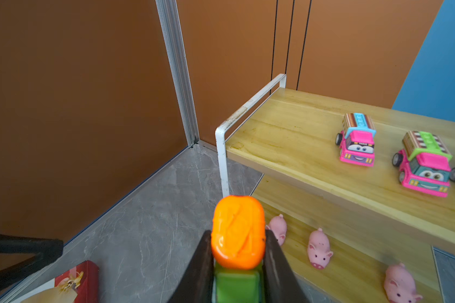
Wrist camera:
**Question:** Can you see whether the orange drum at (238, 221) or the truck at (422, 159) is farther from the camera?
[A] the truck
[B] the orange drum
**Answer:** [A] the truck

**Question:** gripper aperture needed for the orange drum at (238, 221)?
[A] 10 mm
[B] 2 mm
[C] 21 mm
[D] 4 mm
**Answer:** [C] 21 mm

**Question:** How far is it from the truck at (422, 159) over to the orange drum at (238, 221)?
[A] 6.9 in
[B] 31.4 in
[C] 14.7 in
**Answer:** [A] 6.9 in

